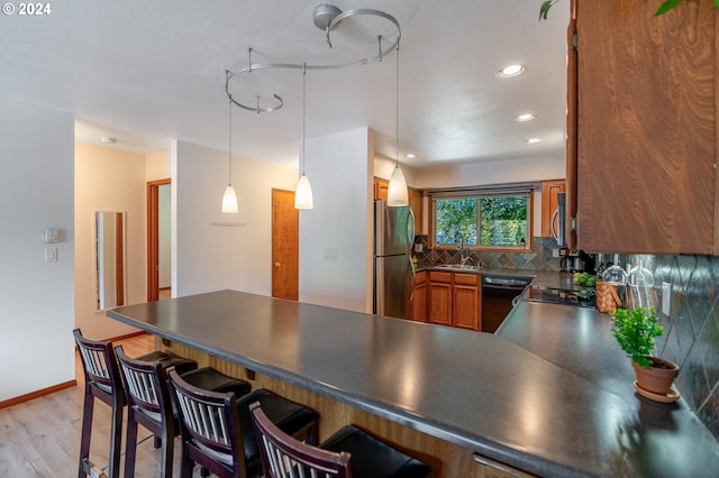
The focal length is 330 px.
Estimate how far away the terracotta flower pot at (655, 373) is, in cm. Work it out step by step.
Endpoints: (633, 369), (679, 369)
Actual size ≈ 13.8 cm
Apparent size = 679 - 633 = 46 px
Distance from the camera = focal length · actual size / apparent size = 330 · 13.8 / 46 = 99.0 cm
